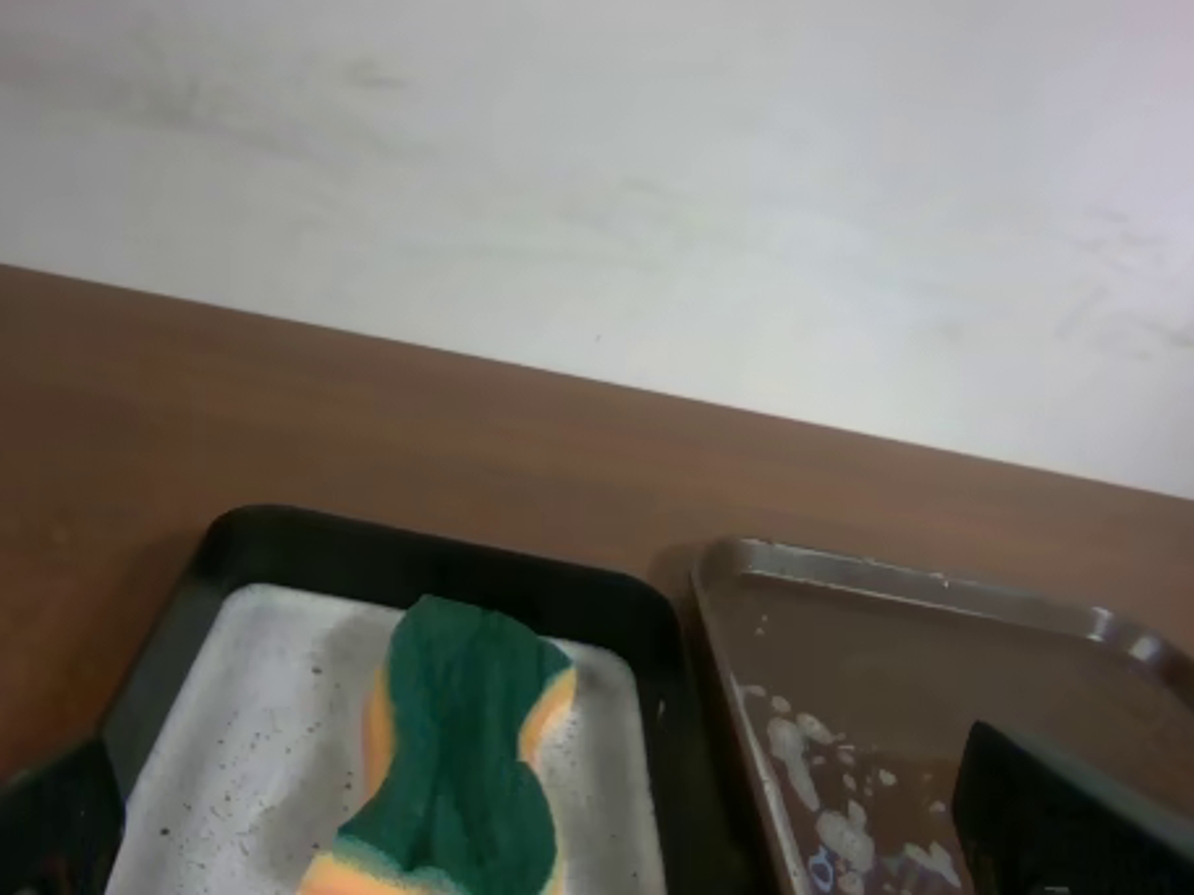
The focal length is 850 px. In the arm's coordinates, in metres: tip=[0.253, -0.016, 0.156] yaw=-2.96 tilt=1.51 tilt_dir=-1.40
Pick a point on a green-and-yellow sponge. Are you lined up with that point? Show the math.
Green-and-yellow sponge: pixel (441, 864)
Going straight down, the gripper lands: below the image
Error right in the image ≈ 0.006 m
Error up in the image ≈ 0.083 m
Image right, in the arm's axes = (cos(yaw), sin(yaw)) = (cos(-2.96), sin(-2.96)) = (-0.984, -0.181)
Image up, in the arm's axes = (-sin(yaw), cos(yaw)) = (0.181, -0.984)
Move = error right × image right + error up × image up = 0.006 × (-0.984, -0.181) + 0.083 × (0.181, -0.984) = (0.009, -0.083) m
New position = tip + move = (0.253, -0.016) + (0.009, -0.083) = (0.262, -0.099) m
Distance to move = √(0.009² + (-0.083)²) = 0.083 m
Lined up (within 0.02 m)? 0.083 ≥ 0.02, so no
